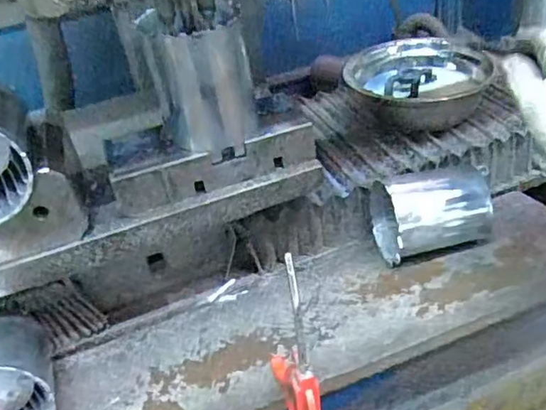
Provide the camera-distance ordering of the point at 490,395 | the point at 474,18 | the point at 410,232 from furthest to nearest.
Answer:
the point at 474,18, the point at 490,395, the point at 410,232

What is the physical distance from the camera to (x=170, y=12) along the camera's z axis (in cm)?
48.9

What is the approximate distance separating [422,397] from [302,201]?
25.3 cm

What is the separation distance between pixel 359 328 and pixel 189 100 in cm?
27.0

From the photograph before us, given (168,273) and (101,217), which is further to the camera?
(168,273)

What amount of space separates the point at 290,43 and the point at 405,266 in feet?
2.569

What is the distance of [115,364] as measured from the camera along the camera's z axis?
1.888ft

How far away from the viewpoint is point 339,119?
2.490ft

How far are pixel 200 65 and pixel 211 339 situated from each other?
0.886ft

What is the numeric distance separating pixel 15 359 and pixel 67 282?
104 millimetres

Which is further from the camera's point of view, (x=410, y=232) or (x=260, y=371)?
(x=410, y=232)

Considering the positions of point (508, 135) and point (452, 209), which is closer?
point (452, 209)

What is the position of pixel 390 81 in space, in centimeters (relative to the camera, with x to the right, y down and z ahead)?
(15.4, -16.1, 72.3)

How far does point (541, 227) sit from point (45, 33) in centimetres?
74.6

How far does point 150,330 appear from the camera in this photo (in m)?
0.609

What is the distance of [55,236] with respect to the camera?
504 mm

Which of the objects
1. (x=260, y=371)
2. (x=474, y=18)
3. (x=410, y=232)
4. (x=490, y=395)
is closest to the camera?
(x=260, y=371)

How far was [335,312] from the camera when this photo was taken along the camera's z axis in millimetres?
572

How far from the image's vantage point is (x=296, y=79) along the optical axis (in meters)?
1.232

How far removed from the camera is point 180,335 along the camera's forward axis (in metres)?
0.590

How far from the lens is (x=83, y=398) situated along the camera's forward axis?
540 millimetres

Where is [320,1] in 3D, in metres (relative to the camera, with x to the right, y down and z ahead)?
(0.106, -0.449, 1.239)

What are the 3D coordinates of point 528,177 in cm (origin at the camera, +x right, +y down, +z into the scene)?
(33.9, -3.7, 71.9)
